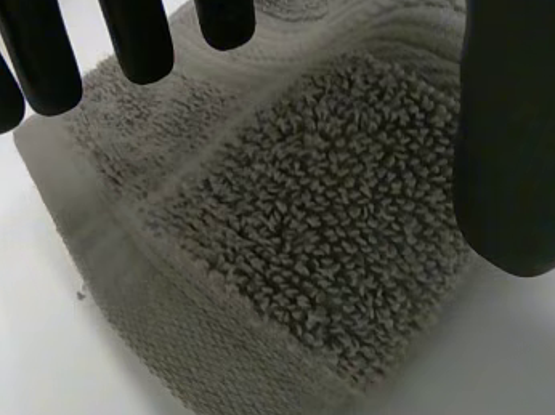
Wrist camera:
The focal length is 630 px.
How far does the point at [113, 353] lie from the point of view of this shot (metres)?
0.174 m
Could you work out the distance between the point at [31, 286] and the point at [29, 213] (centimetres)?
4.8 cm
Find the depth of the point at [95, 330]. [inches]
7.3 in
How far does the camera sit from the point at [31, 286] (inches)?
8.7 in
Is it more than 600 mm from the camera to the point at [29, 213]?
nope
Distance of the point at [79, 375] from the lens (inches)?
6.9 in
